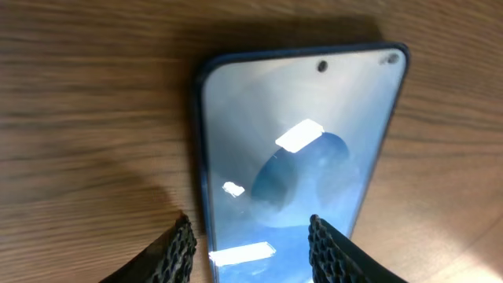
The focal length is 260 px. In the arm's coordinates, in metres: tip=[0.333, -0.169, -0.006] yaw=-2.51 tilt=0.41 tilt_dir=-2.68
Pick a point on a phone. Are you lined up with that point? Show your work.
Phone: pixel (294, 106)
Spot straight below the gripper: (245, 224)
Gap right in the image ≈ 0.016 m
Gap up in the image ≈ 0.047 m
Image right, in the arm's axes = (cos(yaw), sin(yaw)) = (cos(-2.51), sin(-2.51)) = (-0.807, -0.590)
Image up, in the arm's axes = (-sin(yaw), cos(yaw)) = (0.590, -0.807)
Move = gap right × image right + gap up × image up = 0.016 × (-0.807, -0.590) + 0.047 × (0.590, -0.807) = (0.015, -0.047) m
New position = tip + move = (0.333, -0.169) + (0.015, -0.047) = (0.348, -0.216) m
Length of the move = √(0.015² + (-0.047)²) = 0.049 m
Lined up (within 0.02 m)? 0.049 ≥ 0.02, so no
